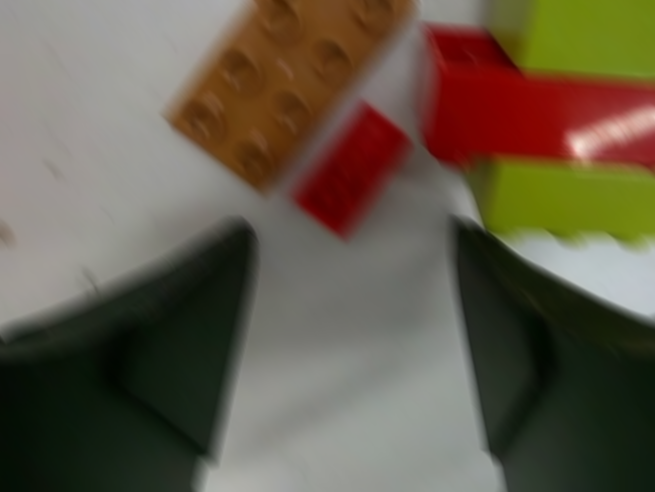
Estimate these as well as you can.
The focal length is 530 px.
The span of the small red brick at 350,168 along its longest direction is 31 mm.
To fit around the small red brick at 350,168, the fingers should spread 16 mm.
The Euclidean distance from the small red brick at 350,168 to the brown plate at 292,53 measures 32 mm.
